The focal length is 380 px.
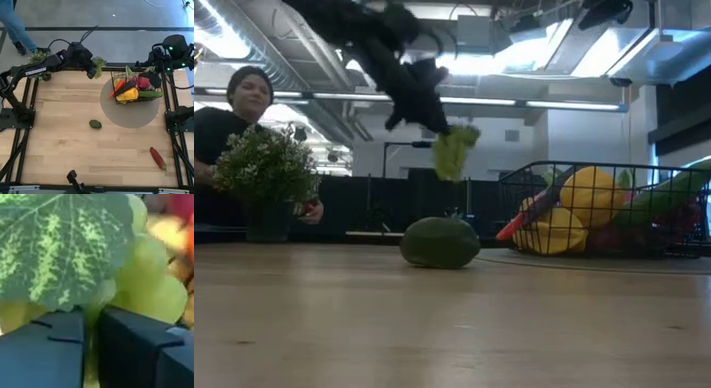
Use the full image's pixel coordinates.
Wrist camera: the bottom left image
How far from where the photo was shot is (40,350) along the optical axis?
2.42 inches

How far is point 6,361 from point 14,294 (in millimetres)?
46

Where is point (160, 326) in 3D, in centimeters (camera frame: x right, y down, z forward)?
(1.3, 0.7, 8.1)

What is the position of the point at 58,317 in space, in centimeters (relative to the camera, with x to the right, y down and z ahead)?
(-0.9, 0.6, 8.9)

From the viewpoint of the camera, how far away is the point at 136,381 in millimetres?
68

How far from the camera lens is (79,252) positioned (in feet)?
0.32

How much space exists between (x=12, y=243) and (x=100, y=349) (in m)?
0.04

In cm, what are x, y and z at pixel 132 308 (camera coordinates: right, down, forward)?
(1.1, 0.5, 11.8)

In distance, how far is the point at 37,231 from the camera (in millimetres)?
99

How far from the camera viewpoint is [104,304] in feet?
0.33

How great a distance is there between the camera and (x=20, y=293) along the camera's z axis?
0.10m

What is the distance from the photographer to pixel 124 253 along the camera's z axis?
103mm

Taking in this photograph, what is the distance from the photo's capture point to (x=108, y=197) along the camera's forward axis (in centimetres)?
10.4

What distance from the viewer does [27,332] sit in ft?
0.24
